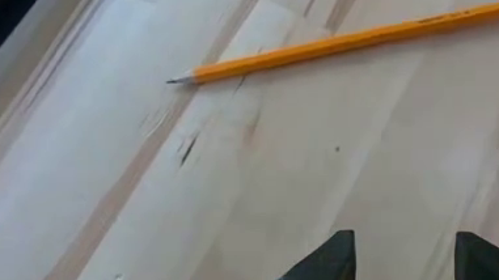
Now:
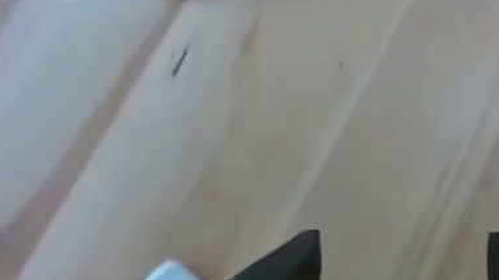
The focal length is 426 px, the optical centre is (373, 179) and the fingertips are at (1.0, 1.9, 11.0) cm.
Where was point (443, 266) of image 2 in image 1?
out of view
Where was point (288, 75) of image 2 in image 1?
[289, 160]
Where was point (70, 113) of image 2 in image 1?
[85, 196]
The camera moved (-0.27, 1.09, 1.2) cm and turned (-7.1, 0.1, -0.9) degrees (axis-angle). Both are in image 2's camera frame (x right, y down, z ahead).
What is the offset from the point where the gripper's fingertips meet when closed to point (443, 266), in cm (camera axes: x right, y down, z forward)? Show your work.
Match in image 1: out of view, so can't triangulate
Depth ≈ 17.6 cm
Right of the camera = (x − centre x) × depth / focal length = (443 − 373) × 17.6 / 426 = 2.9 cm
Down from the camera = (y − centre y) × depth / focal length = (266 − 179) × 17.6 / 426 = 3.6 cm
From the fingertips = (right, down, depth) − fingertips = (2.9, 3.6, 17.6) − (1.0, 1.9, 11.0) = (1.9, 1.7, 6.6) cm
Would the fingertips close on that exact spot? no
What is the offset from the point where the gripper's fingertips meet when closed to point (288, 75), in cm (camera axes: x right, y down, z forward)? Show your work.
Match in image 1: (289, 160)
Lens distortion: small
Corrected for the turn = (289, 160) rotated by (7.1, -0.1, 0.9) degrees = (288, 105)
Shift in y = 105 − 75 = 30 px
Pixels from centre = 105 − 179 = -74 px
Depth = (focal length × move down − pixels from centre × move ahead) / shift = (426 × 1.09 − (-74) × 1.2) / 30 = (464.34 − (-88.8)) / 30 = 553.14 / 30 = 18.4 cm
Right of the camera = (x − centre x) × depth / focal length = (288 − 373) × 18.4 / 426 = -3.7 cm
Down from the camera = (y − centre y) × depth / focal length = (75 − 179) × 18.4 / 426 = -4.5 cm
From the fingertips = (right, down, depth) − fingertips = (-3.7, -4.5, 18.4) − (1.0, 1.9, 11.0) = (-4.7, -6.4, 7.4) cm
Would the fingertips close on that exact spot? no
